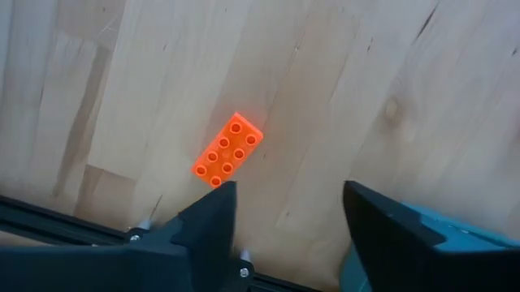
Query: the long orange plastic brick broader than 2 cm
True or false?
Result: true
Query: How far is the long orange plastic brick from me, looking through this camera? Answer in centimetres.
Result: 22.9 cm
Query: How long is the long orange plastic brick in reality? Answer in centimetres.
Result: 6.6 cm
